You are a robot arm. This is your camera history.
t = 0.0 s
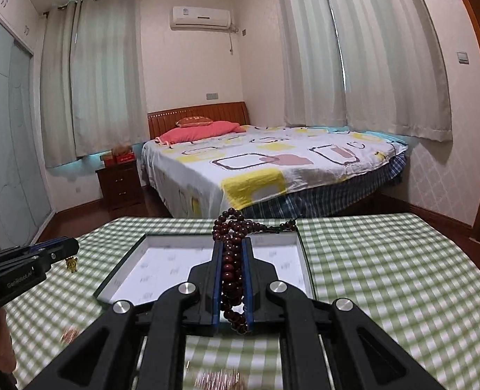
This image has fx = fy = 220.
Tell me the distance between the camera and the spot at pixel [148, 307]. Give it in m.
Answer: ~0.07 meters
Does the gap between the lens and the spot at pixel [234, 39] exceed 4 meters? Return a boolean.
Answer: False
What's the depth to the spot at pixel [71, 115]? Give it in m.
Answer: ~1.72 meters
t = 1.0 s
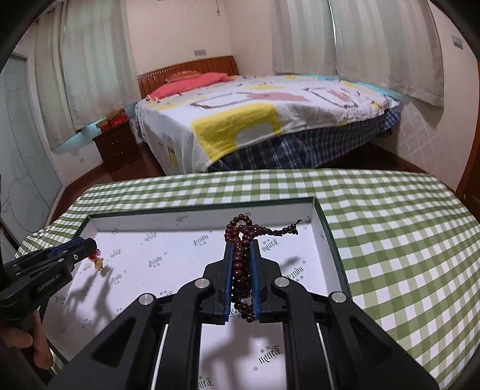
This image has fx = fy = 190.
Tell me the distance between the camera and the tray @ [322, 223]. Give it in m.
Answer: ~0.16 meters
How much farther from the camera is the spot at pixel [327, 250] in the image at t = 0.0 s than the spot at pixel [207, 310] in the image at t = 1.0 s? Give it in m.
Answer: 0.32 meters
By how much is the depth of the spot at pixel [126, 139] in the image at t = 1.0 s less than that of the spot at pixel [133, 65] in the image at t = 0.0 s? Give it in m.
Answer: 0.31 meters
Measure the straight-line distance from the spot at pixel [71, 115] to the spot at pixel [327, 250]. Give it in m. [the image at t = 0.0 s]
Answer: ~2.64 meters
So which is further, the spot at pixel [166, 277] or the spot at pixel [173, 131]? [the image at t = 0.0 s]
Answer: The spot at pixel [173, 131]
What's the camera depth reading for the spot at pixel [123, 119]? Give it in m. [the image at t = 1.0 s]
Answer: ~1.55 meters
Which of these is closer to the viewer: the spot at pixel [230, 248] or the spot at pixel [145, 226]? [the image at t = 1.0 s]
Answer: The spot at pixel [230, 248]
